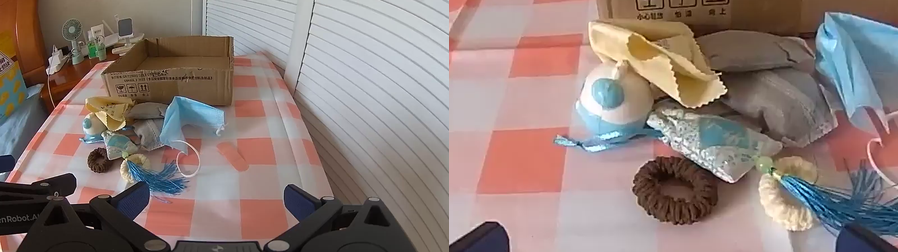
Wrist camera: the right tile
How far does the brown scrunchie at column 674, row 192 lie from the point of view of this shot in m?
0.281 meters.
Distance of the patterned sachet at column 713, row 145 relative to the blue tassel at column 841, row 206 in m?
0.078 meters.
How far into the scene is the yellow cloth at column 656, row 58, counting from the camera in m?
0.295 meters.
